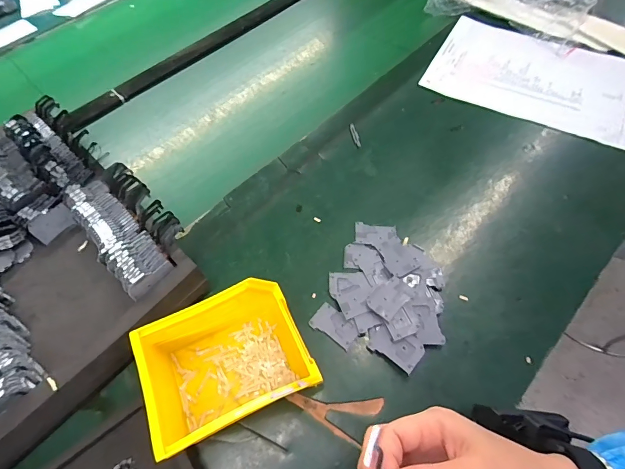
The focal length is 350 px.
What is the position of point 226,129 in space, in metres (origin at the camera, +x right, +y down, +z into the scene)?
(-0.132, -0.160, 0.525)

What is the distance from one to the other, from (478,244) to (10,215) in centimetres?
55.8

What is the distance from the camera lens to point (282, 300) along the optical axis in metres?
0.36

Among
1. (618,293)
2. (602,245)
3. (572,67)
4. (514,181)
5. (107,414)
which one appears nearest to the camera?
(107,414)

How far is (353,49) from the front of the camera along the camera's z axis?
607 millimetres

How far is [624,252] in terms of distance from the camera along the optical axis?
64.3cm

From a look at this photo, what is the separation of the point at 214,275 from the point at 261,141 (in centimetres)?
21.1

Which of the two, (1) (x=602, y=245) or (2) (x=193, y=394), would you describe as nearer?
(2) (x=193, y=394)

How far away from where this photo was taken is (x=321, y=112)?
524 mm

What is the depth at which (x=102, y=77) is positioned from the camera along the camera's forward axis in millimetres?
624

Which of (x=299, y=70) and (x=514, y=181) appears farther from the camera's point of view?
(x=299, y=70)

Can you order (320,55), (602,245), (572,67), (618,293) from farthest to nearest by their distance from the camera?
(618,293) > (320,55) > (572,67) > (602,245)

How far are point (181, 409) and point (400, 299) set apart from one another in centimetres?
24.1

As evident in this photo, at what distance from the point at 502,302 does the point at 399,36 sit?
1.575 feet

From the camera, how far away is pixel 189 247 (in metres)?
0.42

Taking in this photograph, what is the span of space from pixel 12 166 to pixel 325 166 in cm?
41.0

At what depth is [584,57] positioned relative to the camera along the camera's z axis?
0.51 metres

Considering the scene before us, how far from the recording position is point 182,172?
1.582ft

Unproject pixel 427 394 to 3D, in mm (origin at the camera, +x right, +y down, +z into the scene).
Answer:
(108, 151, 348)

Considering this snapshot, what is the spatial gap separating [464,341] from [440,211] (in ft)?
0.51

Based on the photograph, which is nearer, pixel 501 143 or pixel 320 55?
pixel 501 143

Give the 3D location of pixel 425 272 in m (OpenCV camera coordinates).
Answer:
(0.123, 0.041, 0.399)

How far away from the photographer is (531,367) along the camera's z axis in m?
0.35
